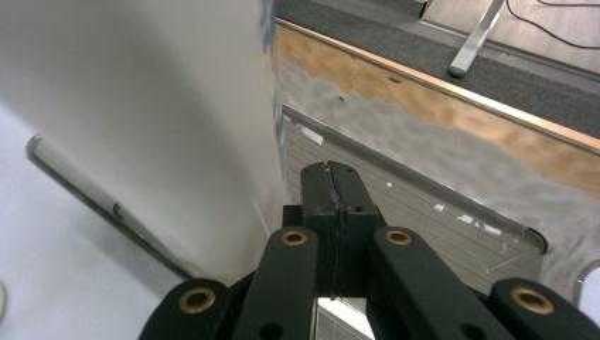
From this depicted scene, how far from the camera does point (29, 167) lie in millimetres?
230

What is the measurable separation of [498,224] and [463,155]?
0.056m

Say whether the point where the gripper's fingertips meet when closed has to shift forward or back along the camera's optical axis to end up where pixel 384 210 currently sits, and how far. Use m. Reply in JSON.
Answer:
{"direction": "forward", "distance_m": 0.098}

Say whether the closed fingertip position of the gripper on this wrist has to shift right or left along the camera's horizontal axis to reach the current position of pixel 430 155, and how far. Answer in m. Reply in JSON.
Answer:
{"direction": "right", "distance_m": 0.080}

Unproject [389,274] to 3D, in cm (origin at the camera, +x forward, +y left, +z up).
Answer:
(6.2, -1.8, -2.1)

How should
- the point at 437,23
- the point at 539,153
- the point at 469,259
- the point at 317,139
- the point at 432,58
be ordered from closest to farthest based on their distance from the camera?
the point at 539,153 < the point at 469,259 < the point at 317,139 < the point at 432,58 < the point at 437,23

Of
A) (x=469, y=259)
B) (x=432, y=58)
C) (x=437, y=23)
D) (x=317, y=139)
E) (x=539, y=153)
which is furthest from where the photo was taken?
(x=437, y=23)

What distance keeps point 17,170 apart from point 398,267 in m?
0.285

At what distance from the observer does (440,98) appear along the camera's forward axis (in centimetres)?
17.5

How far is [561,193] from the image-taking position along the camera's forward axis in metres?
0.173

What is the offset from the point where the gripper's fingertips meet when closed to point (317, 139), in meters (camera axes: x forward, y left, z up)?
(0.130, -0.005, 0.030)

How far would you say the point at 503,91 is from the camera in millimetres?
1163

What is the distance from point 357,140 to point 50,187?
229mm

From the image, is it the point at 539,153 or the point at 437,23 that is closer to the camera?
the point at 539,153

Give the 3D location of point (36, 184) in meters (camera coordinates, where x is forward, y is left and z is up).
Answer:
(0.222, 0.192, -0.011)

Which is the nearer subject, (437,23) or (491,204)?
(491,204)

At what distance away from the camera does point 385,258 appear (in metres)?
0.065

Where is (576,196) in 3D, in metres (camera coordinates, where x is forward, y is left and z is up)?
(0.169, -0.154, -0.015)

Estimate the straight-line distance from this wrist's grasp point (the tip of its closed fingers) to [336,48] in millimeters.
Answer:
115

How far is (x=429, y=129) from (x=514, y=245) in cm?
9.3

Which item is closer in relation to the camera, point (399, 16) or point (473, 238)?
point (473, 238)

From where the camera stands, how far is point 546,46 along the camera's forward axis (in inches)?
51.50

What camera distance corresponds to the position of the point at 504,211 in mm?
205

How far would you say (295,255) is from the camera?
0.066 meters

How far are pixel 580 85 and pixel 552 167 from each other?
142.1 cm

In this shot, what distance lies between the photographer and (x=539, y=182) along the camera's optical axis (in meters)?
0.176

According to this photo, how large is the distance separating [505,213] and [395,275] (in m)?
0.187
